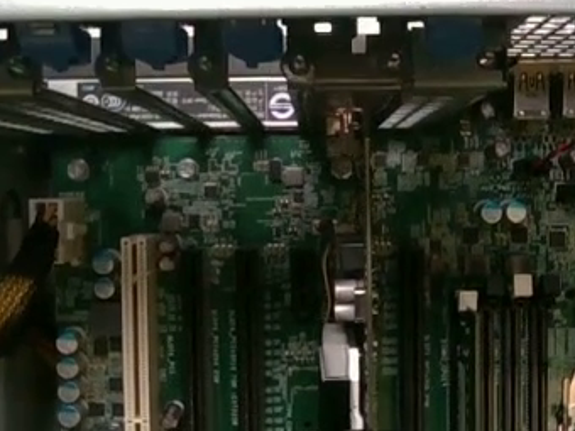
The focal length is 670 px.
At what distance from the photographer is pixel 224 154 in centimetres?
25.7

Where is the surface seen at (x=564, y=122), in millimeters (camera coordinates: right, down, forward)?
(106, -36, 248)

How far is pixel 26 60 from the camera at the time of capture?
0.482 ft

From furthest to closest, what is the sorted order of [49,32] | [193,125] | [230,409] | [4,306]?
[230,409] > [193,125] > [4,306] > [49,32]

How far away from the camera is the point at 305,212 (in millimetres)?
256

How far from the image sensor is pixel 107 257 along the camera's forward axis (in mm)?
253

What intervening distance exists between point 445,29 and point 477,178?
13.1cm

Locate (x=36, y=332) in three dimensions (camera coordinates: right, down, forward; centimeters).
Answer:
(-9.3, 4.3, 25.2)

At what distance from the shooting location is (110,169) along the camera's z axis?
258mm

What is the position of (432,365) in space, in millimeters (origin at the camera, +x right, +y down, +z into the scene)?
(56, 58, 256)

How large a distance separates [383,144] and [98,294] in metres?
0.12

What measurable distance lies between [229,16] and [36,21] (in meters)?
0.03

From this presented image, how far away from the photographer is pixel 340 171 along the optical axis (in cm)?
25.3

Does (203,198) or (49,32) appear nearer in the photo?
(49,32)

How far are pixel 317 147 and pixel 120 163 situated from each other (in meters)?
0.07

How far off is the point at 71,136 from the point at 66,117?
6.1cm

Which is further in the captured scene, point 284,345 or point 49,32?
point 284,345

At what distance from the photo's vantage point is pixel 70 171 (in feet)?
0.85

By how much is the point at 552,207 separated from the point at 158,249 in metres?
0.15

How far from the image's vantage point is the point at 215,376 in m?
0.26

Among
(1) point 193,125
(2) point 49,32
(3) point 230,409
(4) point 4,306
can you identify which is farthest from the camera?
(3) point 230,409

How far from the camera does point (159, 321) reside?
259mm
